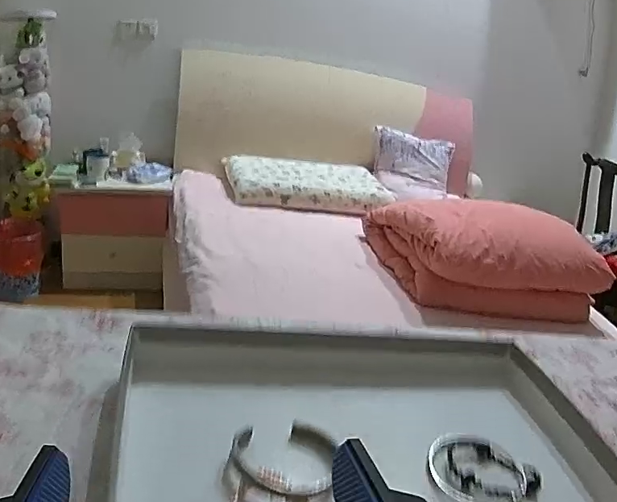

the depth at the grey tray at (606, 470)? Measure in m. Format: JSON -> {"value_m": 0.3}
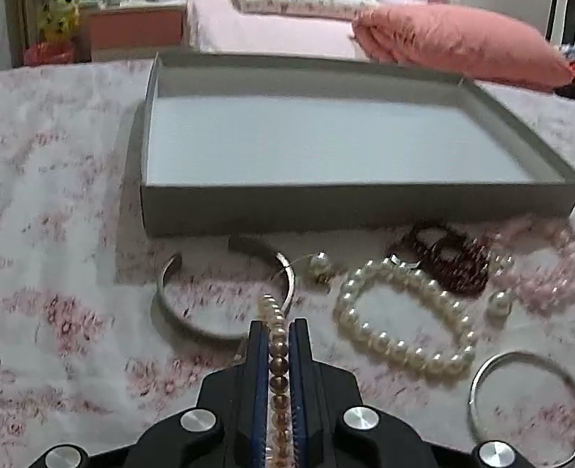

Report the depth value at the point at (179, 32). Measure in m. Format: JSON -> {"value_m": 1.8}
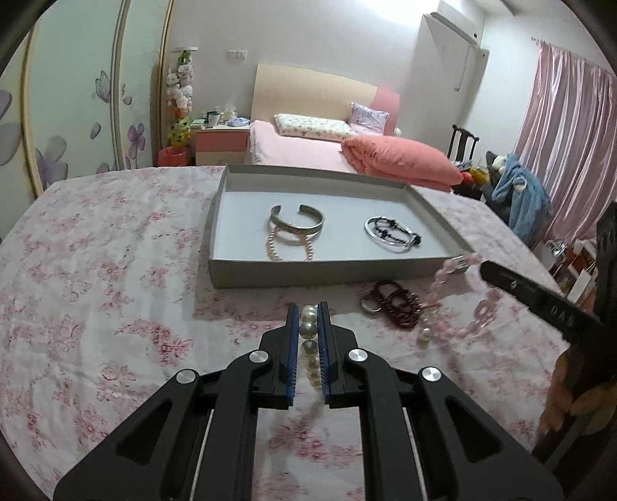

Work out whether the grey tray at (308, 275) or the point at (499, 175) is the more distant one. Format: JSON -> {"value": "point at (499, 175)"}
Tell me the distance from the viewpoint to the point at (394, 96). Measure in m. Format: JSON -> {"value_m": 2.0}
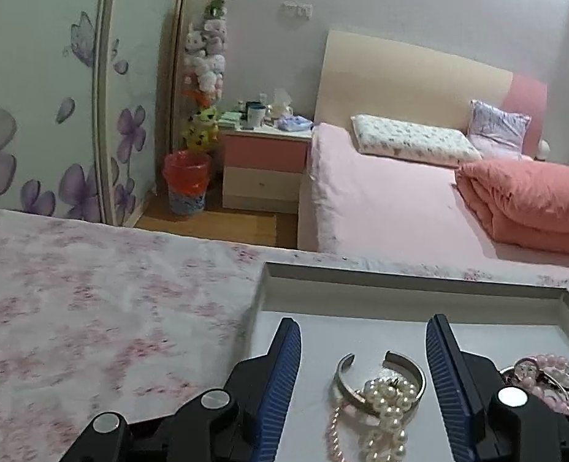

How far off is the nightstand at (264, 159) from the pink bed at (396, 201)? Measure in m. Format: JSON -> {"value_m": 0.9}
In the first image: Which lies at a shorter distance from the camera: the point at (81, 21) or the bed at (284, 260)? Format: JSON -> {"value": "bed at (284, 260)"}
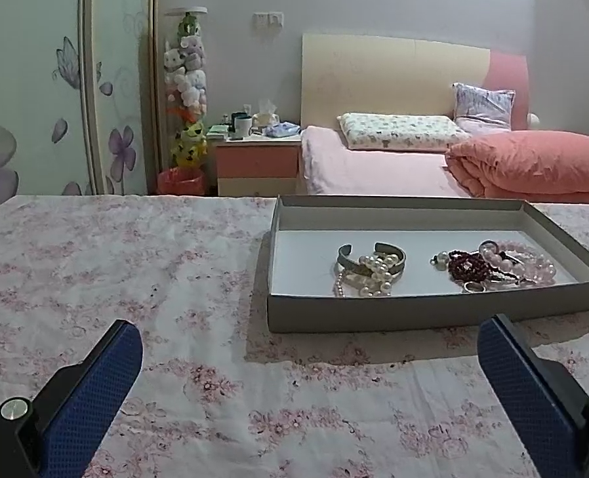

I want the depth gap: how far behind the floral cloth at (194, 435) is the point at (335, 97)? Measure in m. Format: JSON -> {"value_m": 2.0}
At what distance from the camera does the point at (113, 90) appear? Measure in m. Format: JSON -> {"value_m": 1.6}
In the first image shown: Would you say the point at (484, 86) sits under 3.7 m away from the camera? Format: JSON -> {"value": true}
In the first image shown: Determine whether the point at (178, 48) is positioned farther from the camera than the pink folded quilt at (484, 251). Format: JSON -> {"value": true}
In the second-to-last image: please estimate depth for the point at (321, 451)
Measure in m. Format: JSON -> {"value_m": 0.2}
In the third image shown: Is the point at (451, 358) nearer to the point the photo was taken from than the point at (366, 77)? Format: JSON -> {"value": true}
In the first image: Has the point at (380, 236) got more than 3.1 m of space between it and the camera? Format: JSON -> {"value": false}
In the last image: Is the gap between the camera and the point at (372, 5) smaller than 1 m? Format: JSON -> {"value": false}
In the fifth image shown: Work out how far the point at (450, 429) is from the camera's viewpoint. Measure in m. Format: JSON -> {"value_m": 0.2}
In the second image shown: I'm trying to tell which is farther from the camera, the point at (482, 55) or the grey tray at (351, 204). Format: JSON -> {"value": "point at (482, 55)"}
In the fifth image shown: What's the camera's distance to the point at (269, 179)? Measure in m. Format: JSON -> {"value_m": 2.1}
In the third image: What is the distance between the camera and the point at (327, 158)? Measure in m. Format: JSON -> {"value_m": 1.4}
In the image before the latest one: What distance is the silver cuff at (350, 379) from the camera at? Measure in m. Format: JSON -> {"value_m": 0.3}
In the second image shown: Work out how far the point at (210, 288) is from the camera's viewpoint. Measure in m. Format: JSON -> {"value_m": 0.2}
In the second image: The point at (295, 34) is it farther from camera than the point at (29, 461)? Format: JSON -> {"value": true}
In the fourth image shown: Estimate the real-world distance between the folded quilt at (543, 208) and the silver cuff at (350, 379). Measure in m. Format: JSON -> {"value_m": 1.1}
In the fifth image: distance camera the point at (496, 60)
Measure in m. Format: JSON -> {"value_m": 2.1}
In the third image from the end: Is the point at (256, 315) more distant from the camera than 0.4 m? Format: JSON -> {"value": false}
